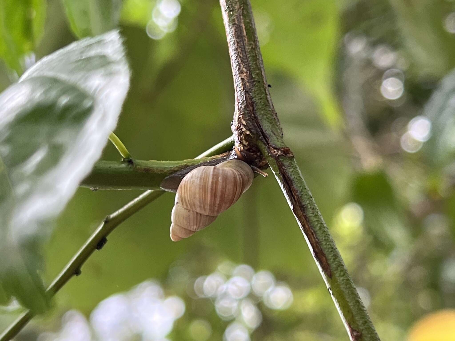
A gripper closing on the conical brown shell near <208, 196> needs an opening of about 0.013 metres.
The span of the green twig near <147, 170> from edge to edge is 0.006 metres.
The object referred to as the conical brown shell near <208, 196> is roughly 0.024 metres long.
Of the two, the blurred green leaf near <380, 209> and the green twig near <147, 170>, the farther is the blurred green leaf.
